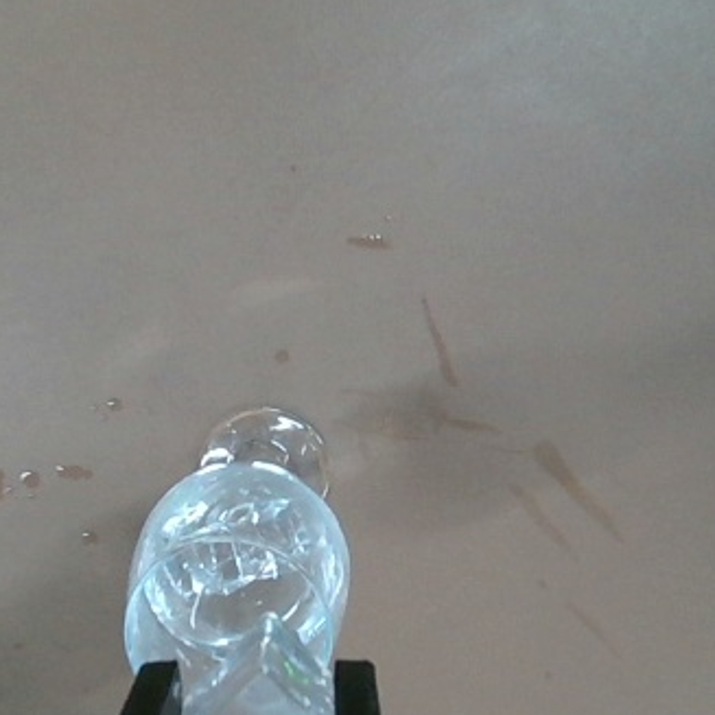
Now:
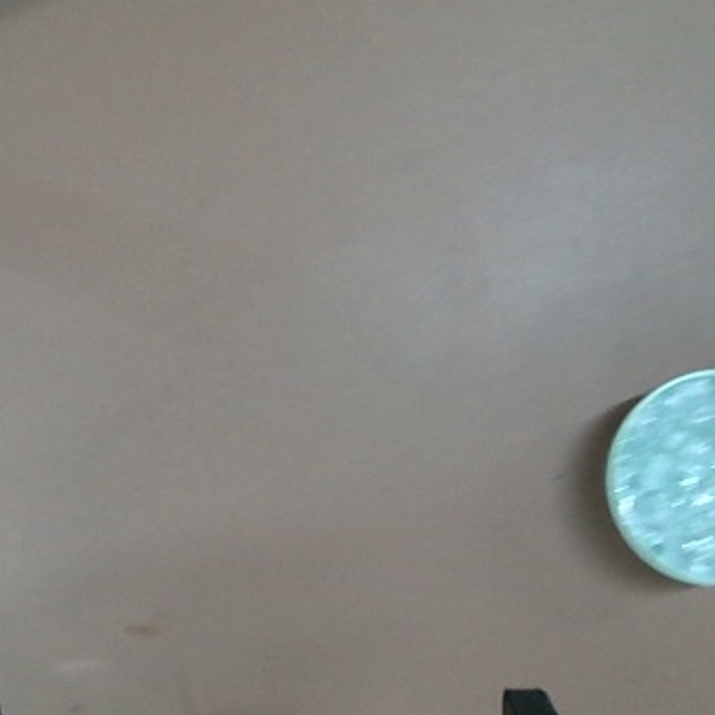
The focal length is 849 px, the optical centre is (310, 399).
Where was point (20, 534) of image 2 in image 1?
[191, 111]
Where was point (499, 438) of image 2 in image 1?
out of view
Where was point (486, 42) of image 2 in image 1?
out of view
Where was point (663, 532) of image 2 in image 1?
out of view
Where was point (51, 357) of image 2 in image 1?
out of view
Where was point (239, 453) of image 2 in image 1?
out of view
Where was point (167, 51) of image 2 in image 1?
out of view
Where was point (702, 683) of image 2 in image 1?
out of view
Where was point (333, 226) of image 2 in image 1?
out of view
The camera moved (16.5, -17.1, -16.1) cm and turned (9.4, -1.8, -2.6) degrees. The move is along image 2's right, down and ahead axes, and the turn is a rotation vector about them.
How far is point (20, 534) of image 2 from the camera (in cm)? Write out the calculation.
Same point in image 1: (191, 111)
Lens distortion: small
Corrected for the turn = (191, 111) rotated by (-9.4, 1.8, 2.6) degrees = (232, 256)
Shift in y = 256 − 534 = -278 px
Pixels from centre = 256 − 399 = -143 px
Depth = (focal length × move down − pixels from centre × move ahead) ÷ shift = (849 × (-17.1) − (-143) × (-16.1)) ÷ (-278) = (-14517.9 − 2302.3) ÷ (-278) = -16820.2 ÷ (-278) = 60.5 cm
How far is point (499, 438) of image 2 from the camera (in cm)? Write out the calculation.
Same point in image 1: out of view, so can't triangulate
Depth by eye ≈ 58.5 cm
